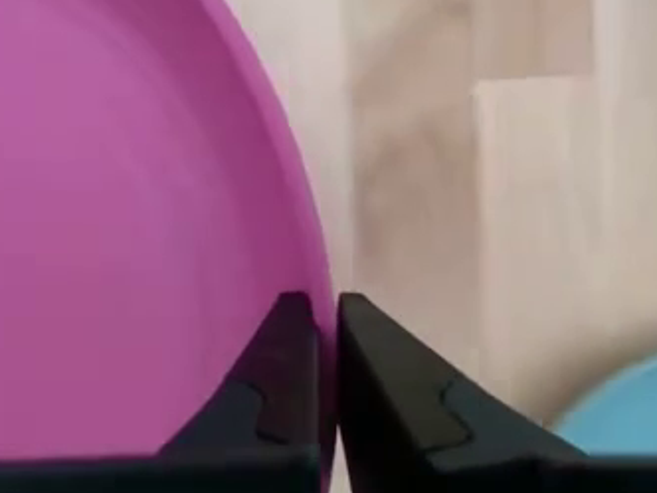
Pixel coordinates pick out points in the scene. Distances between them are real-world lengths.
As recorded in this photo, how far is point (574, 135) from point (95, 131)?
189mm

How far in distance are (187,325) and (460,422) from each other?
0.075 meters

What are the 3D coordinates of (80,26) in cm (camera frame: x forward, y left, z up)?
(12.5, 5.1, 4.5)

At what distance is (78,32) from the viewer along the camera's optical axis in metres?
0.125

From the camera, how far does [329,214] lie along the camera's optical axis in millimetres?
241

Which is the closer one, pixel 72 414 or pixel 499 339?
pixel 72 414

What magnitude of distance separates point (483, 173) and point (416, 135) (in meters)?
0.029

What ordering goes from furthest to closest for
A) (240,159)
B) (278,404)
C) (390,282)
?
(390,282) → (240,159) → (278,404)

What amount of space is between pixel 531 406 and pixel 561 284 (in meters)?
0.047

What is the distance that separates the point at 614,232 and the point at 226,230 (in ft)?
0.595

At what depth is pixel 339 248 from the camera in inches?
9.48

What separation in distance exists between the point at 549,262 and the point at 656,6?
0.107 metres

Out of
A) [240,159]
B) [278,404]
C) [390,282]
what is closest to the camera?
[278,404]

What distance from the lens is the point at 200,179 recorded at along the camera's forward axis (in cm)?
12.4

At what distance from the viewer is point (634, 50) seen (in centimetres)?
25.5

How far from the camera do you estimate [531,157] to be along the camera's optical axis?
0.250 metres

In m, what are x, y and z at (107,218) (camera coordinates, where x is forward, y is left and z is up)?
(0.129, 0.046, 0.006)

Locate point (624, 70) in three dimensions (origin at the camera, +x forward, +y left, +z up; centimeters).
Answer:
(25.5, -11.2, 6.7)

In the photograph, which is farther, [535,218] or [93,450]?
[535,218]

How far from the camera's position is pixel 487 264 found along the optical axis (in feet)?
0.812

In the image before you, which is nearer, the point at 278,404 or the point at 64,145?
the point at 278,404

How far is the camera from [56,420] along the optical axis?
5.40 inches

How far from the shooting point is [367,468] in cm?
8.0
